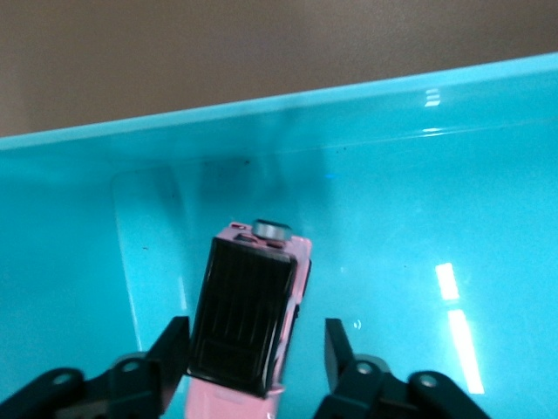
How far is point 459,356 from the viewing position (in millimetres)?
198

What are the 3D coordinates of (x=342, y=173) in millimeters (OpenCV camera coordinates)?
(35, -22, 195)

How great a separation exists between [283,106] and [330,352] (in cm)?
10.0

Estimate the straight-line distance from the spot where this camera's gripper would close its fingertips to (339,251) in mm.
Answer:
69

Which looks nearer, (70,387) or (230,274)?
(70,387)

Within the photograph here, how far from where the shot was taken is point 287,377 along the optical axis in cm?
21.8

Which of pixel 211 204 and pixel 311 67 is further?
pixel 211 204

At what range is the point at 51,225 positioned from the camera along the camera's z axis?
0.184 meters

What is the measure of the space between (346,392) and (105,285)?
175 millimetres

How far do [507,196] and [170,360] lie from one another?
187 mm

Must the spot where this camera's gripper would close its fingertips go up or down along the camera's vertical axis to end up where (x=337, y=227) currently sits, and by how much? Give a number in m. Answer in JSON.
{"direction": "up", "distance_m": 0.050}

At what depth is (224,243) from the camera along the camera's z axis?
15.4 centimetres

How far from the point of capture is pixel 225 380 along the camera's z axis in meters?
0.151

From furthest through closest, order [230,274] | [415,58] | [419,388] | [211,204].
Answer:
[211,204]
[415,58]
[230,274]
[419,388]

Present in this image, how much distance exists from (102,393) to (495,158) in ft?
0.676

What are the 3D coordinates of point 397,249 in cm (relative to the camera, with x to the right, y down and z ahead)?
(6.7, 2.2, 19.6)

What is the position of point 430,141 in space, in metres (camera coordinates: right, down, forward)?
(0.082, -0.038, 0.185)

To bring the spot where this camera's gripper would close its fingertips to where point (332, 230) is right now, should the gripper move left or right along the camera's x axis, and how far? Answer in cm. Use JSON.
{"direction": "right", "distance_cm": 4.1}

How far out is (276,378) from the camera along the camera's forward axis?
0.154m

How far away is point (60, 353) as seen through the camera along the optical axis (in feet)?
0.584

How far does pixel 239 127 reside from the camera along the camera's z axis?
132 millimetres

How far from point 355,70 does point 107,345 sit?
8.73 inches

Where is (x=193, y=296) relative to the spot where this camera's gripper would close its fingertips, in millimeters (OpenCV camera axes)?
(-47, -4, 58)

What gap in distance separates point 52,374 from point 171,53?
0.577ft

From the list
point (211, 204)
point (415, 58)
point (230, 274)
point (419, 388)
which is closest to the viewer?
point (419, 388)

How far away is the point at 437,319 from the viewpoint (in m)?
0.197
